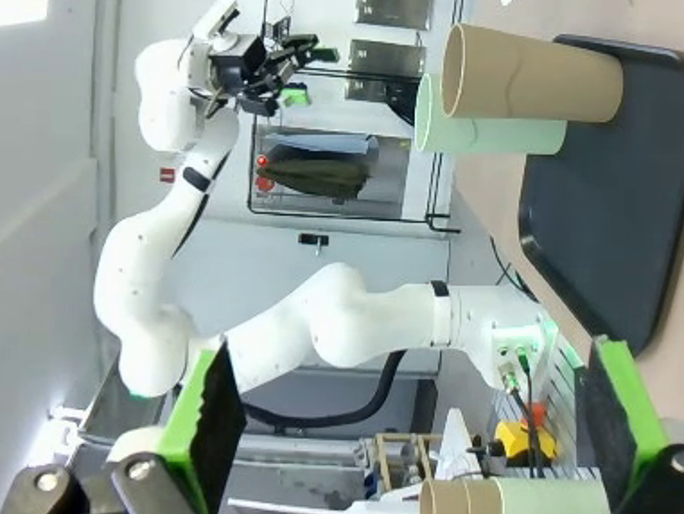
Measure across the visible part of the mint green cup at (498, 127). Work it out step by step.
True size ≈ 16.8 cm
Edge pixels: (415, 110), (562, 140)
Size in the image = √((562 - 415)² + (140 - 110)²) = 150 px
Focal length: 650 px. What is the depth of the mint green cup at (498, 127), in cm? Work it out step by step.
Depth = focal length · true size / size in the image = 650 · 16.8 / 150 = 72.8 cm
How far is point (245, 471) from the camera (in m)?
3.539
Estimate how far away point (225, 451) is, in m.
0.123
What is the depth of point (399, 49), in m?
4.297
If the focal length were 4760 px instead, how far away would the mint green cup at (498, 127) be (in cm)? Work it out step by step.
Depth = focal length · true size / size in the image = 4760 · 16.8 / 150 = 533.1 cm
